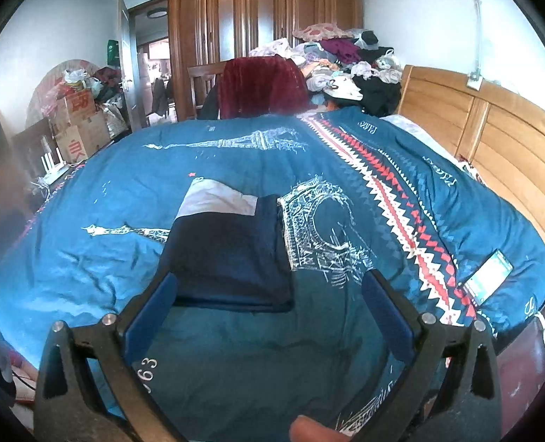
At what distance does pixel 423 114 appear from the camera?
0.92 meters

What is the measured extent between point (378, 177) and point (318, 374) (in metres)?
0.60

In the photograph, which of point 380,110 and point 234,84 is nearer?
point 380,110

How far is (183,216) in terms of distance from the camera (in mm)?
490

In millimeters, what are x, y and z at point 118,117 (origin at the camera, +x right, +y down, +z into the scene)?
(-1655, -1095, 1666)

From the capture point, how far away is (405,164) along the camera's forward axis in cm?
59.7

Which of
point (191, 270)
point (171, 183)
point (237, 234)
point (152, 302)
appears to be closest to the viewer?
point (152, 302)

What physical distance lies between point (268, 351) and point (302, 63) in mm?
1814

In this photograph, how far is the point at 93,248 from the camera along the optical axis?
0.42 metres

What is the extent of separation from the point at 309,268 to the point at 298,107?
1.35 metres

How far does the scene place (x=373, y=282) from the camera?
0.307 feet

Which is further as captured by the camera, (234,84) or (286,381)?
(234,84)

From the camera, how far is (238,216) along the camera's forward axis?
0.49 metres

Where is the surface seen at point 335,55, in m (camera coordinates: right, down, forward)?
(0.522, -1.337, 1.303)

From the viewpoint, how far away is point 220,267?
385 millimetres

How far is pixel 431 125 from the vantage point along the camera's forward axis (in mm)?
865

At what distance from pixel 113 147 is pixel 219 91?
37.44 inches

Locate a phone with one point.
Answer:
(487, 276)
